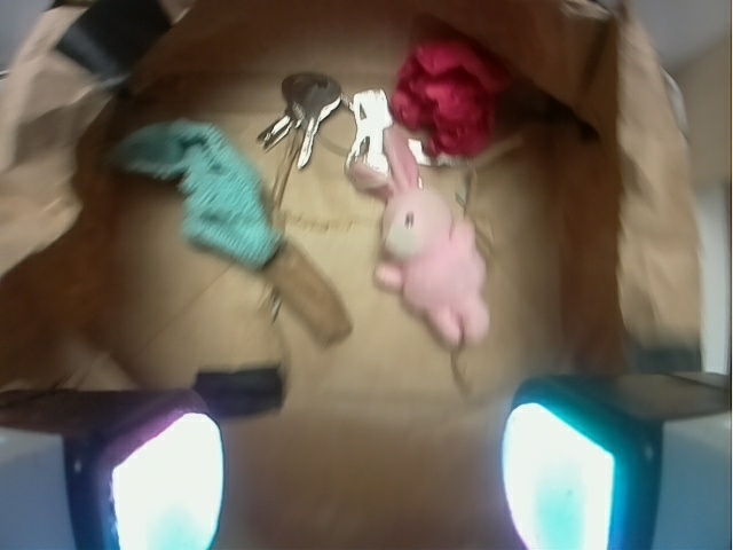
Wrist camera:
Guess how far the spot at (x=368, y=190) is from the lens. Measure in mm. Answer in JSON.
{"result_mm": 209}
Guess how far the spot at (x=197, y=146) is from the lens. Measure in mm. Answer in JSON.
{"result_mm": 181}
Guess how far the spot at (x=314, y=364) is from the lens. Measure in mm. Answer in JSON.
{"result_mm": 203}
